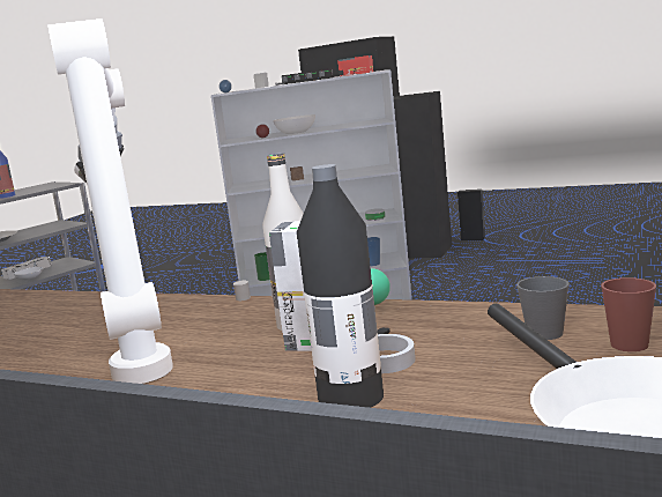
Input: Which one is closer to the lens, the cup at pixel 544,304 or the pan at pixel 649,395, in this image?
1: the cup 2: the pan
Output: 2
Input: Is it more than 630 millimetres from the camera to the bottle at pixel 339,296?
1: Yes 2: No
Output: 1
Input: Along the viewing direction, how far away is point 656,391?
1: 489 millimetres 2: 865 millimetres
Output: 2
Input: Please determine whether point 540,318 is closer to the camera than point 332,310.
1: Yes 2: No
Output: 2
